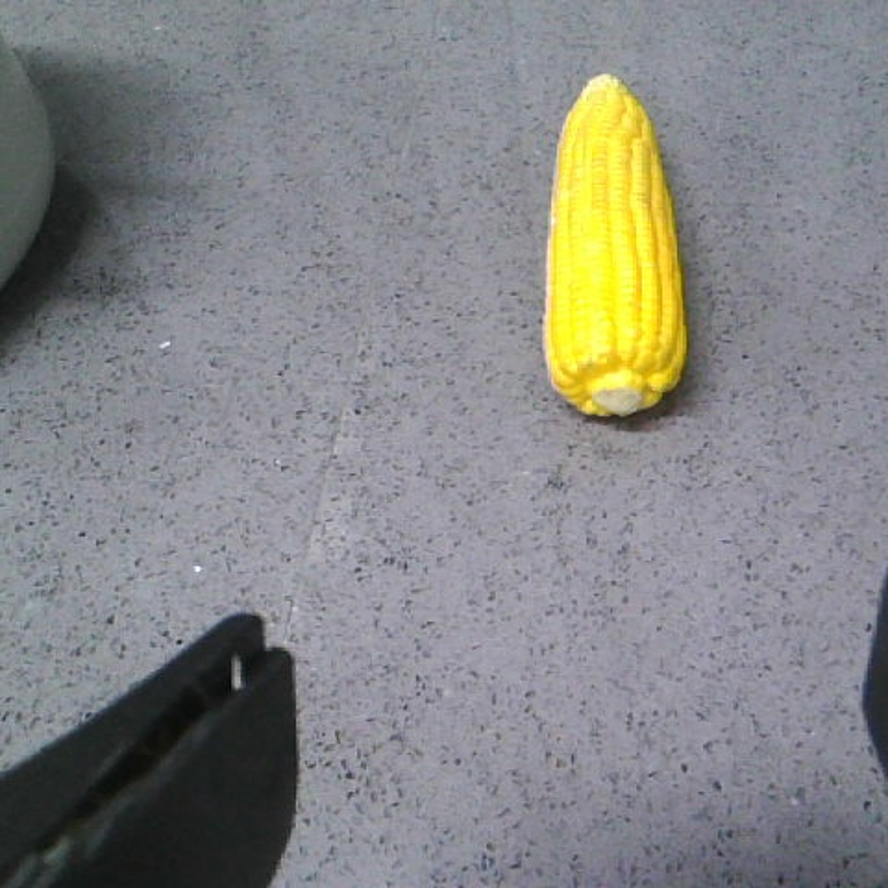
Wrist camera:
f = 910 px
[INFO] depth at the corn at pixel (613,328): 31.1cm.
[INFO] the corn at pixel (613,328) left-right offset: Right: 1.5cm.
